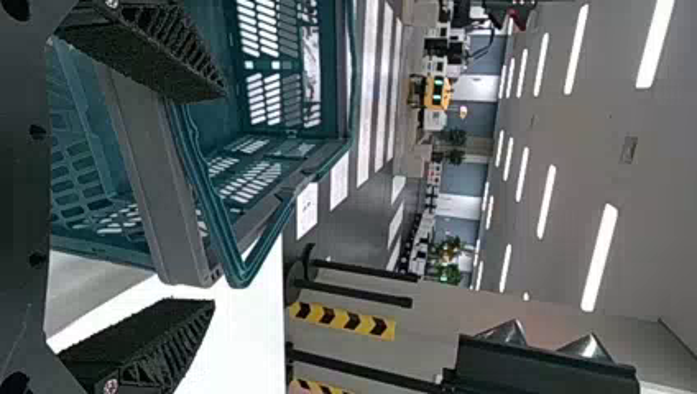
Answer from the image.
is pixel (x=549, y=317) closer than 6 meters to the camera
Yes
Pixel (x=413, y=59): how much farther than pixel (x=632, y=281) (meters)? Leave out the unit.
3.34
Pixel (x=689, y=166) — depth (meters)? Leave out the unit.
2.64
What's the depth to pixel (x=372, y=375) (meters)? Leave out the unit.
1.65
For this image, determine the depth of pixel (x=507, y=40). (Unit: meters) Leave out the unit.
11.73
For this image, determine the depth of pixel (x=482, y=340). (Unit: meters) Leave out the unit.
1.62
